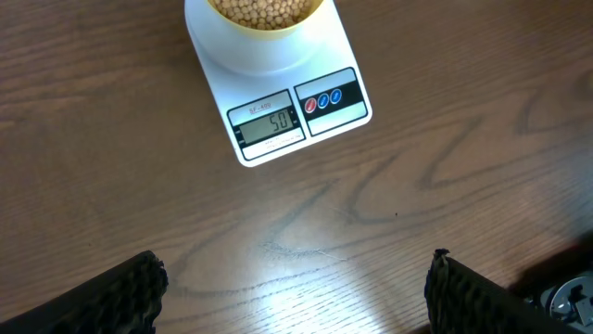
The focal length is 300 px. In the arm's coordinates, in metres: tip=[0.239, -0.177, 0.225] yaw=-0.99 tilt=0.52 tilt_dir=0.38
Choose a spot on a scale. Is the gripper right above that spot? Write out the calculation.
Scale: at (270, 125)
Spot straight below the gripper: (272, 209)
Gap right in the image ≈ -0.004 m
Gap up in the image ≈ 0.087 m
Image right, in the arm's axes = (cos(yaw), sin(yaw)) = (cos(-0.99), sin(-0.99)) = (0.549, -0.836)
Image up, in the arm's axes = (-sin(yaw), cos(yaw)) = (0.836, 0.549)
Move = gap right * image right + gap up * image up = -0.004 * (0.549, -0.836) + 0.087 * (0.836, 0.549) = (0.071, 0.051) m
New position = tip + move = (0.239, -0.177) + (0.071, 0.051) = (0.310, -0.126) m
Length of the move = sqrt(0.071^2 + 0.051^2) = 0.087 m
Lined up (within 0.02 m)? 0.087 >= 0.02, so no
